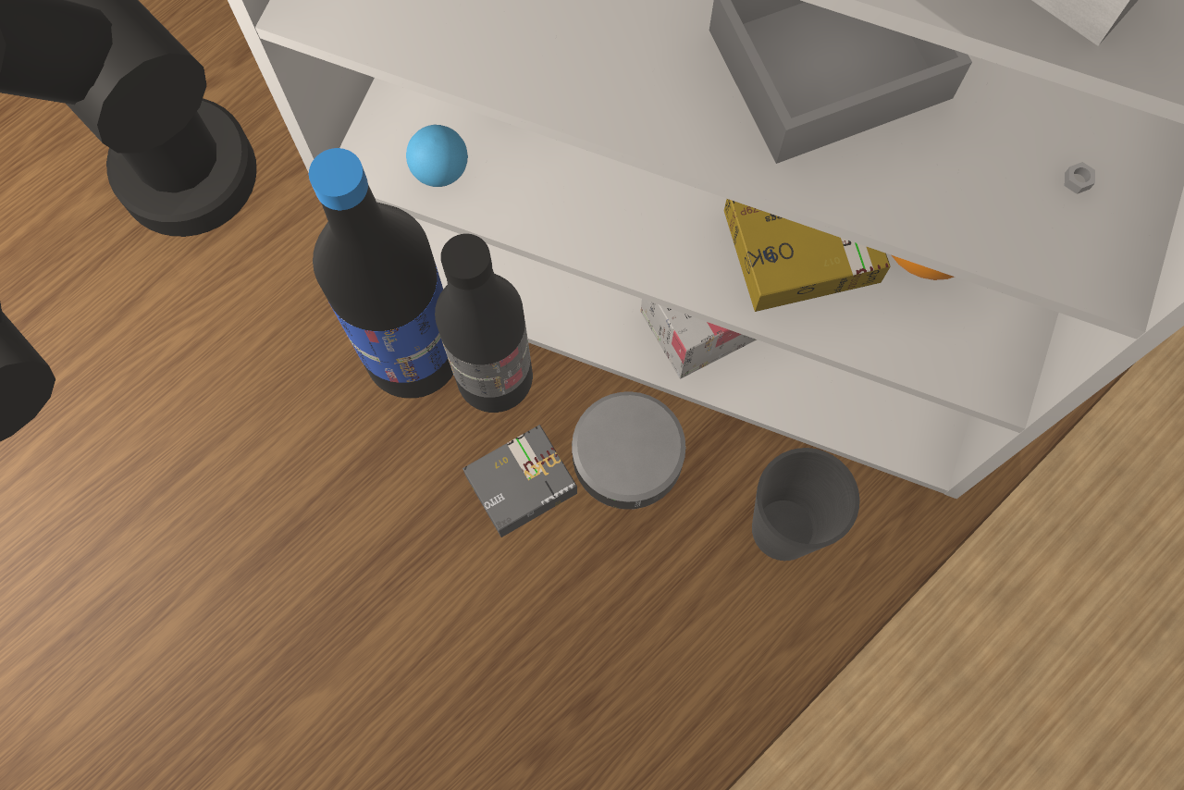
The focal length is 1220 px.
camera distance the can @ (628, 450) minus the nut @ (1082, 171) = 29 centimeters
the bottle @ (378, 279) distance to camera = 75 centimeters
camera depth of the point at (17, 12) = 73 centimeters
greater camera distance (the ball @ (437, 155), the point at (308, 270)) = The point at (308, 270)
